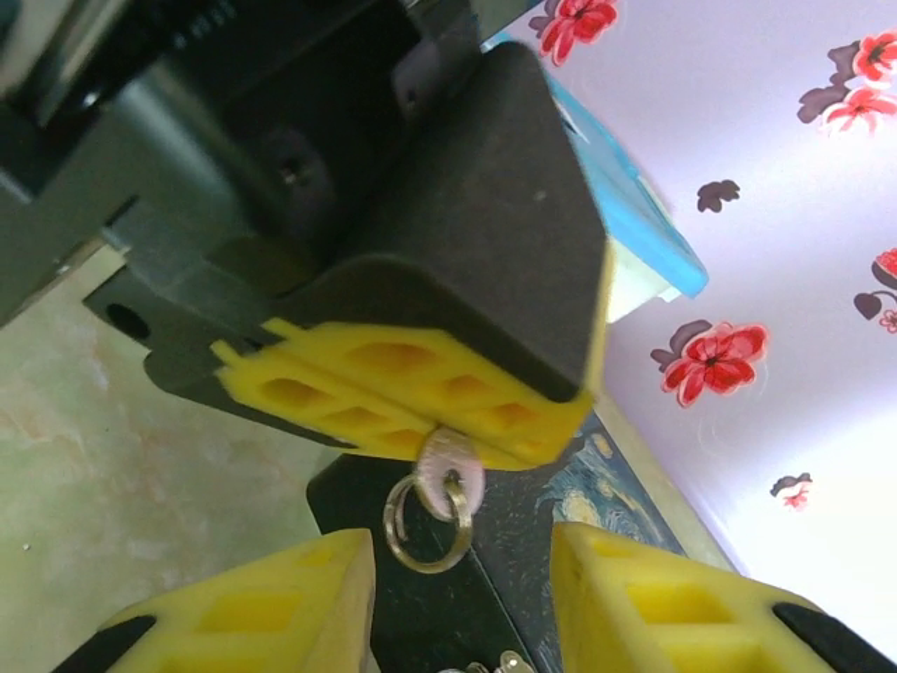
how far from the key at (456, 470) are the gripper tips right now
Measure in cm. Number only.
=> 1.9
